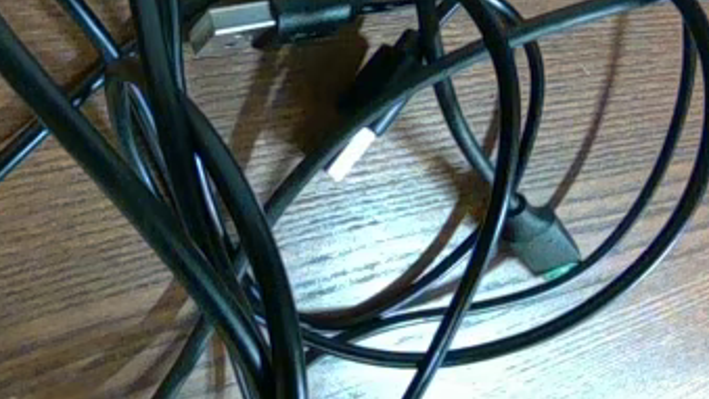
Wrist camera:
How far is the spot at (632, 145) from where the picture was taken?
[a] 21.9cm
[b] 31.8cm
[a] 21.9cm
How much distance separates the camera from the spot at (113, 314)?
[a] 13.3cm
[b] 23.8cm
[a] 13.3cm
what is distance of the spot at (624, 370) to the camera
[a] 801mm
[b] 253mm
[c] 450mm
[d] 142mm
[b] 253mm
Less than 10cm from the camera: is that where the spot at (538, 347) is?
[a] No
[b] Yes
[a] No
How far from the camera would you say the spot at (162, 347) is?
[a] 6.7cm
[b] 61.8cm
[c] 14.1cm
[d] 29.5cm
[c] 14.1cm
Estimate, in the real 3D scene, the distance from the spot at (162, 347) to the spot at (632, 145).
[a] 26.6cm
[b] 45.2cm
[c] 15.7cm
[c] 15.7cm
